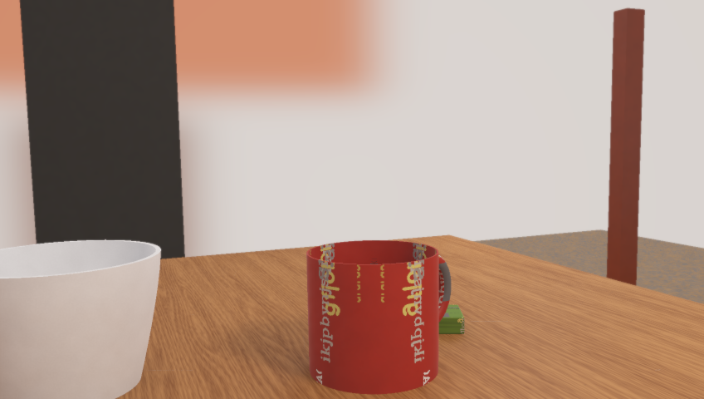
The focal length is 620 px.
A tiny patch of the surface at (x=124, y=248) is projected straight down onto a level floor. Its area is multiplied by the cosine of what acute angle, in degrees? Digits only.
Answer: 84
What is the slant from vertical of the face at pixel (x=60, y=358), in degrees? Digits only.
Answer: 12
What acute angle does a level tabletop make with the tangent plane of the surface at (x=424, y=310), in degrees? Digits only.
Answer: 90
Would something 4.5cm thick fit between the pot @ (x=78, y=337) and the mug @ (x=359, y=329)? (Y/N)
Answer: Y
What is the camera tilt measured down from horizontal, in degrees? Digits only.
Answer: 6
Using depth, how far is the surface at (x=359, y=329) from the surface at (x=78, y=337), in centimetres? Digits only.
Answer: 16.3
